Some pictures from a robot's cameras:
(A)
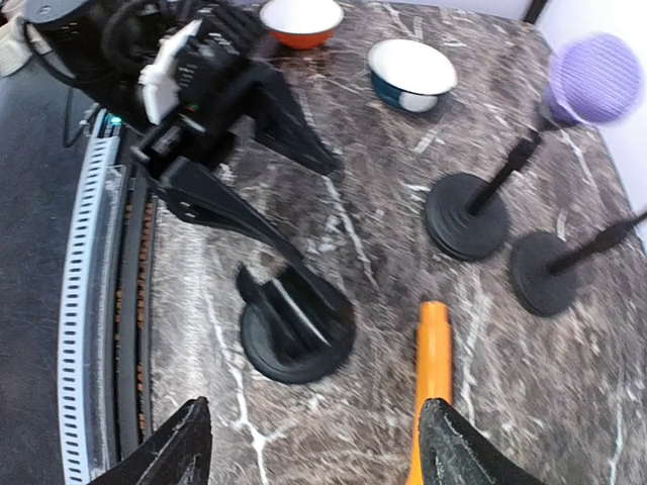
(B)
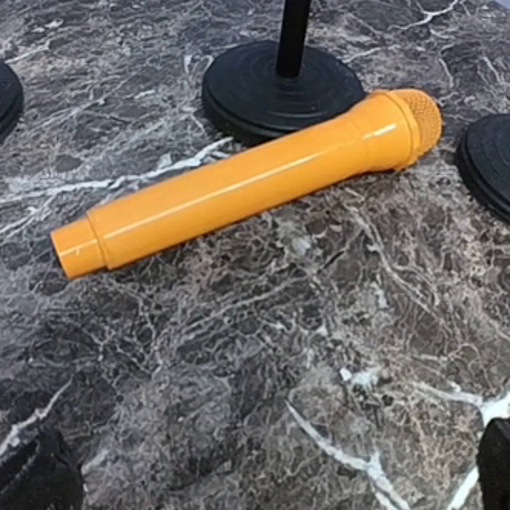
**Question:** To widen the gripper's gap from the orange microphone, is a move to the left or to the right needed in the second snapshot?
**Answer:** left

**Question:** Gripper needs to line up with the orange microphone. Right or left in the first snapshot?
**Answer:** right

